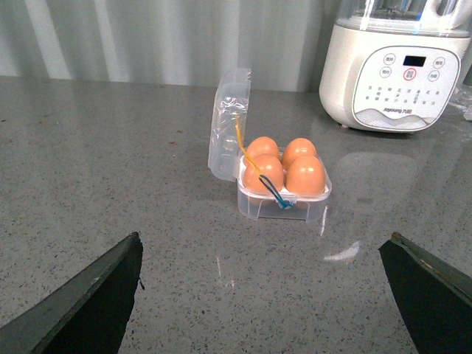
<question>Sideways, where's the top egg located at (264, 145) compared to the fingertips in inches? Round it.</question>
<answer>Right by 1 in.</answer>
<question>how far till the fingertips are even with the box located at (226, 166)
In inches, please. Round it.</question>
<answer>7 in.</answer>
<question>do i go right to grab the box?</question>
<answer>No.</answer>
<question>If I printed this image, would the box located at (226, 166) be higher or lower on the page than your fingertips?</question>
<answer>Higher.</answer>
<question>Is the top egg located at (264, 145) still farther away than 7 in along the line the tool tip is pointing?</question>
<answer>Yes.</answer>
